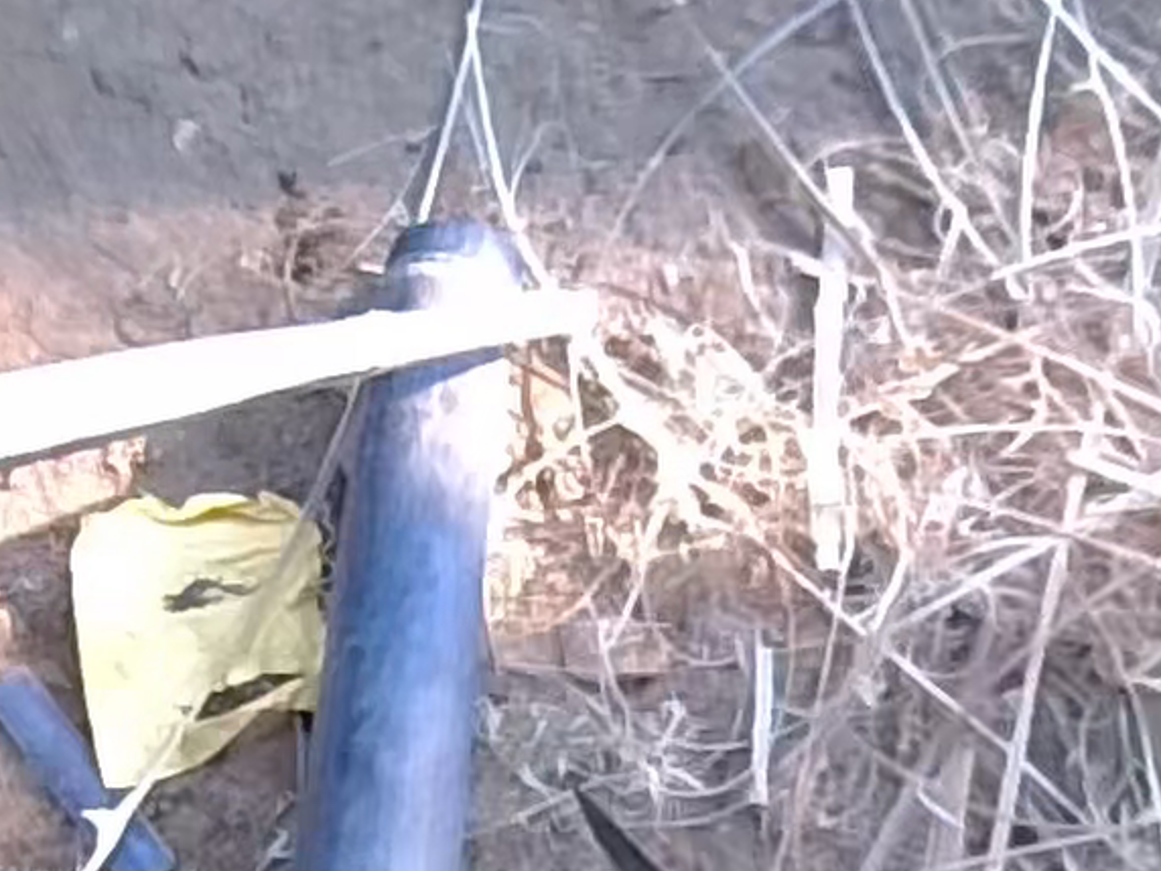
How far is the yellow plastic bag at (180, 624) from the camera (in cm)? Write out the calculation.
Edge pixels: (130, 497), (128, 790)
Real size ≈ 18.2 cm
Size in pixels = √((130 − 128)² + (790 − 497)²) = 293 px
Focal length ≈ 1480 px
Depth = focal length × real size / size in pixels = 1480 × 18.2 / 293 = 91.9 cm
